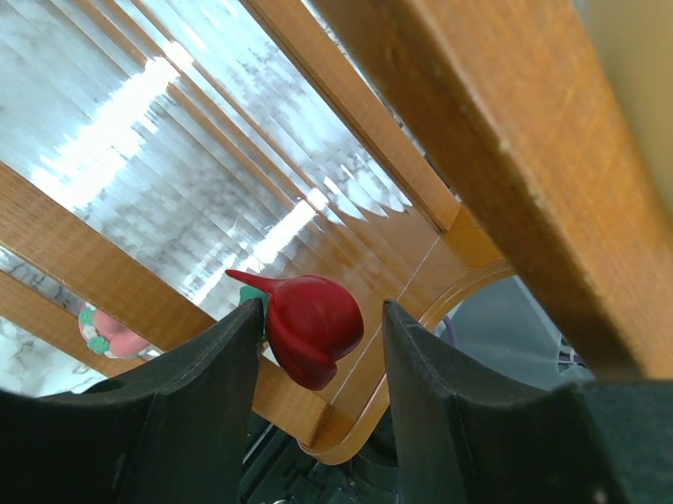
The spot at x=41, y=389 is at a depth of 10.2 in.
From the viewpoint of this photo, the spot at x=188, y=440 is 3.0 in away.
The spot at x=139, y=394 is at a depth of 2.6 in.
From the look of it, the spot at x=565, y=373 is 22.3 in from the camera.
In this image, the depth of the spot at x=185, y=246 is roughly 11.9 in.
From the lens, the spot at x=145, y=37 is about 11.2 in away.
The vector from the spot at x=139, y=394 to the spot at x=203, y=17 has a length of 12.7 in.
